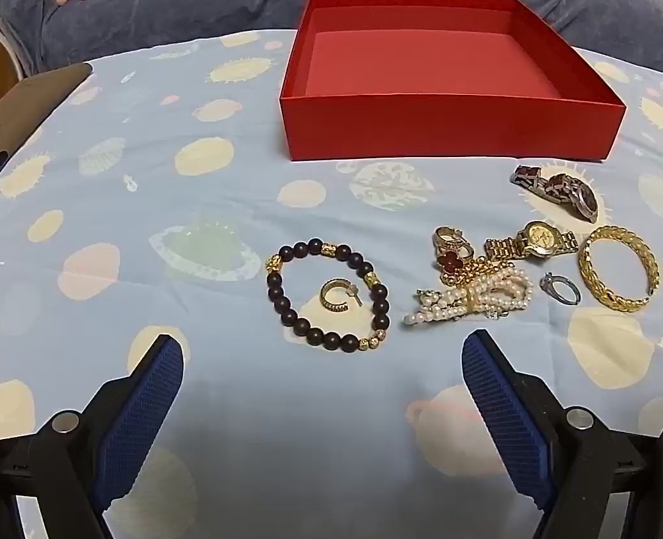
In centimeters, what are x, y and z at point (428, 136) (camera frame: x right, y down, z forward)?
(6.3, -8.4, 23.9)

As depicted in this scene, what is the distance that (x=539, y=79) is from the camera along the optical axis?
31.0 cm

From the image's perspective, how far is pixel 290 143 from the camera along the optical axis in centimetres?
24.8

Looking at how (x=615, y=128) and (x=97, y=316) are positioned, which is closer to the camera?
(x=97, y=316)

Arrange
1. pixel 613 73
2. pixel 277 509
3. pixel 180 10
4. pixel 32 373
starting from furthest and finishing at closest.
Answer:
1. pixel 180 10
2. pixel 613 73
3. pixel 32 373
4. pixel 277 509

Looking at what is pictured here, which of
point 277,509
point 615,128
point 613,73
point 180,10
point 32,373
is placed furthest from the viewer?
point 180,10

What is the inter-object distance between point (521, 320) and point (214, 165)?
8.56 inches

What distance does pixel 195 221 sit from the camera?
0.760ft

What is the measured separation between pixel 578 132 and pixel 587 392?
0.574 ft

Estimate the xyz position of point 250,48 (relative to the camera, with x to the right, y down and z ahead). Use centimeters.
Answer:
(-9.0, -24.2, 38.3)

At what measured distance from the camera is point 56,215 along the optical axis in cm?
24.7

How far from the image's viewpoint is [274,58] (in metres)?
0.362

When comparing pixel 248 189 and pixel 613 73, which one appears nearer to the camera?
pixel 248 189

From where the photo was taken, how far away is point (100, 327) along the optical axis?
0.191 meters

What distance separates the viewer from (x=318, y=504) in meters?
0.139

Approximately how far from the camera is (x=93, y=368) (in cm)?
17.6

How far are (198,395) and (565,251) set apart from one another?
0.683 ft

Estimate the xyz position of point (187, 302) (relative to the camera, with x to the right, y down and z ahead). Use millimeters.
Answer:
(-75, 18, 198)

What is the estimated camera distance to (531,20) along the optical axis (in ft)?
1.030

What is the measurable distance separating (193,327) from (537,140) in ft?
0.798

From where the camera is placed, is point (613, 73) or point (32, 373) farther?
point (613, 73)

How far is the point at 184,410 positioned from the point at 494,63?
390mm

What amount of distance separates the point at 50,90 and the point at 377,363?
19.14 inches
